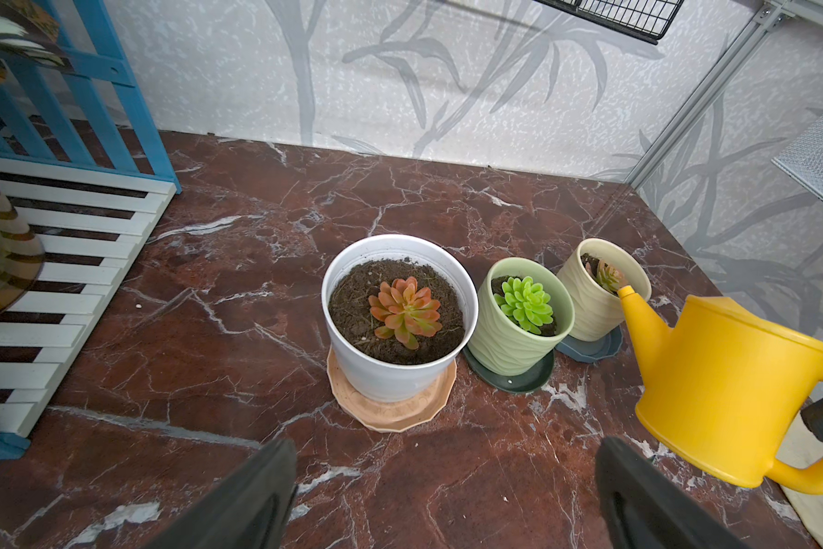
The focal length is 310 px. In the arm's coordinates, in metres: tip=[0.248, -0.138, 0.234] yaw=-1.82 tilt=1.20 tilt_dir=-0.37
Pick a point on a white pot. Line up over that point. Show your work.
White pot: at (384, 382)
Spot straight below the gripper: (365, 526)
Gap right in the picture ≈ -0.007 m (measured parallel to the ground, though from here the point appears right of the landing spot)
Gap up in the picture ≈ 0.076 m
Picture right, in the arm's axes = (cos(yaw), sin(yaw)) = (cos(-1.82), sin(-1.82)) = (-0.247, -0.969)
Picture up, in the arm's axes = (-sin(yaw), cos(yaw)) = (0.969, -0.247)
Move = gap right * picture right + gap up * picture up = -0.007 * (-0.247, -0.969) + 0.076 * (0.969, -0.247) = (0.075, -0.012) m
Target = tip + move = (0.248, -0.138) + (0.075, -0.012) = (0.323, -0.150) m
Distance to move = sqrt(0.075^2 + (-0.012)^2) = 0.076 m
Lined up already (within 0.02 m)? 0.076 >= 0.02, so no
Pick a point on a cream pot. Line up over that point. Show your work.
Cream pot: at (595, 313)
Spot straight below the gripper: (365, 526)
Gap right in the picture ≈ 0.245 m
Gap up in the picture ≈ 0.197 m
Picture right, in the arm's axes = (cos(yaw), sin(yaw)) = (cos(-1.82), sin(-1.82)) = (-0.247, -0.969)
Picture up, in the arm's axes = (-sin(yaw), cos(yaw)) = (0.969, -0.247)
Move = gap right * picture right + gap up * picture up = 0.245 * (-0.247, -0.969) + 0.197 * (0.969, -0.247) = (0.130, -0.286) m
Target = tip + move = (0.248, -0.138) + (0.130, -0.286) = (0.378, -0.424) m
Distance to move = sqrt(0.130^2 + (-0.286)^2) = 0.314 m
Lined up already (within 0.02 m)? 0.314 >= 0.02, so no
